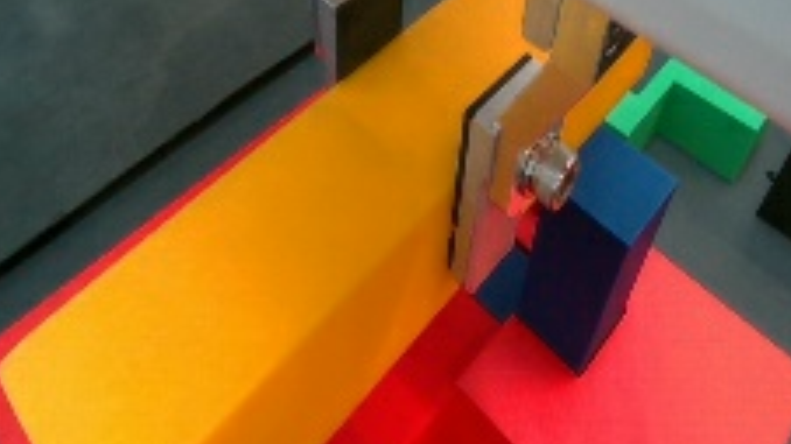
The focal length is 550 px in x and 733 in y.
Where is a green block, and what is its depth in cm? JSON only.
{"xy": [680, 106], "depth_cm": 33.0}
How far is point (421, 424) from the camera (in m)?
0.208
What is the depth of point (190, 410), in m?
0.093
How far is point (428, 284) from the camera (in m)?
0.130
